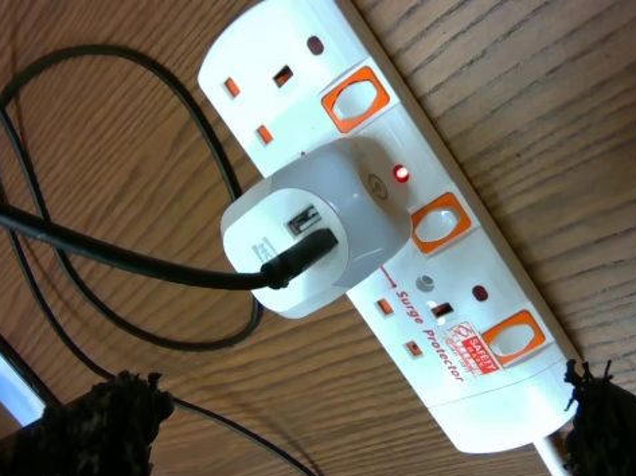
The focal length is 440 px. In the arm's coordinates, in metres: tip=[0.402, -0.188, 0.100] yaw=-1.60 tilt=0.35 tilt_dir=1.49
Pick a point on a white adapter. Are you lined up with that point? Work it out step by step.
White adapter: at (369, 226)
Going straight down, the gripper lands at: (446, 252)
Error right in the picture ≈ -0.020 m
Error up in the picture ≈ 0.018 m
Picture right, in the arm's axes = (cos(yaw), sin(yaw)) = (cos(-1.60), sin(-1.60)) = (-0.029, -1.000)
Picture up, in the arm's axes = (-sin(yaw), cos(yaw)) = (1.000, -0.029)
Move = error right × picture right + error up × picture up = -0.020 × (-0.029, -1.000) + 0.018 × (1.000, -0.029) = (0.019, 0.019) m
Target = tip + move = (0.402, -0.188) + (0.019, 0.019) = (0.421, -0.169) m
Distance to move = √(0.019² + 0.019²) = 0.027 m
Lined up (within 0.02 m)? 0.027 ≥ 0.02, so no
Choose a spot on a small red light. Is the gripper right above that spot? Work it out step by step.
Small red light: at (402, 174)
Going straight down, the gripper lands at: (446, 252)
Error right in the picture ≈ -0.019 m
Error up in the picture ≈ 0.027 m
Picture right, in the arm's axes = (cos(yaw), sin(yaw)) = (cos(-1.60), sin(-1.60)) = (-0.029, -1.000)
Picture up, in the arm's axes = (-sin(yaw), cos(yaw)) = (1.000, -0.029)
Move = error right × picture right + error up × picture up = -0.019 × (-0.029, -1.000) + 0.027 × (1.000, -0.029) = (0.028, 0.018) m
Target = tip + move = (0.402, -0.188) + (0.028, 0.018) = (0.430, -0.170) m
Distance to move = √(0.028² + 0.018²) = 0.033 m
Lined up (within 0.02 m)? 0.033 ≥ 0.02, so no
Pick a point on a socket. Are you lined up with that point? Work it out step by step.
Socket: at (482, 335)
Going straight down, the gripper lands at: (446, 252)
Error right in the picture ≈ 0.017 m
Error up in the picture ≈ -0.034 m
Picture right, in the arm's axes = (cos(yaw), sin(yaw)) = (cos(-1.60), sin(-1.60)) = (-0.029, -1.000)
Picture up, in the arm's axes = (-sin(yaw), cos(yaw)) = (1.000, -0.029)
Move = error right × picture right + error up × picture up = 0.017 × (-0.029, -1.000) + (-0.034) × (1.000, -0.029) = (-0.034, -0.016) m
Target = tip + move = (0.402, -0.188) + (-0.034, -0.016) = (0.368, -0.204) m
Distance to move = √((-0.034)² + (-0.016)²) = 0.038 m
Lined up (within 0.02 m)? 0.038 ≥ 0.02, so no
